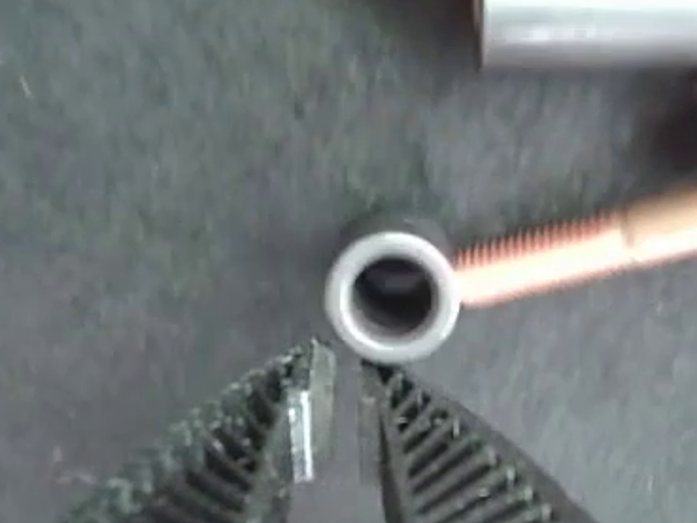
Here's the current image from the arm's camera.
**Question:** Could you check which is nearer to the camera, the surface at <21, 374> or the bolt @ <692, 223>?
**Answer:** bolt @ <692, 223>

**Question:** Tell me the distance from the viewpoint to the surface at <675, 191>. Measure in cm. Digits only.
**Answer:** 15.5

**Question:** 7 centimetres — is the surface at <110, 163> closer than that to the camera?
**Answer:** no

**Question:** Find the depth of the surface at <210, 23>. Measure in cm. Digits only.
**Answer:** 14.6

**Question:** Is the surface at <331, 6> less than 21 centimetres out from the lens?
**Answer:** yes

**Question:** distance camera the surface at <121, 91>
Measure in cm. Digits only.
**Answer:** 15.2

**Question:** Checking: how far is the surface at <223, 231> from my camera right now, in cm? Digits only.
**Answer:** 16.3

